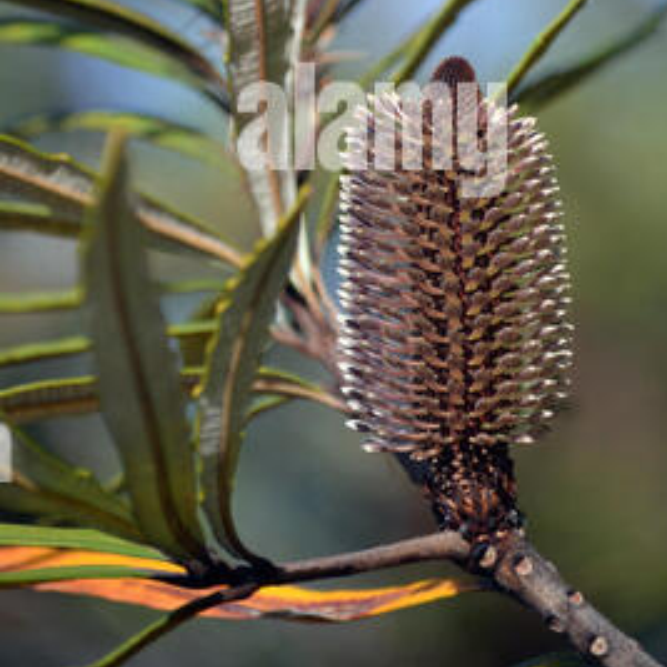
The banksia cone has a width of 70 mm.
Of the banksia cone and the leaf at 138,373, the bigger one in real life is the banksia cone.
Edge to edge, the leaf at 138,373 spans 19 mm.
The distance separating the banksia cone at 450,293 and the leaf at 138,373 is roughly 137 mm.
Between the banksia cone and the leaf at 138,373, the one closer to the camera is the leaf.
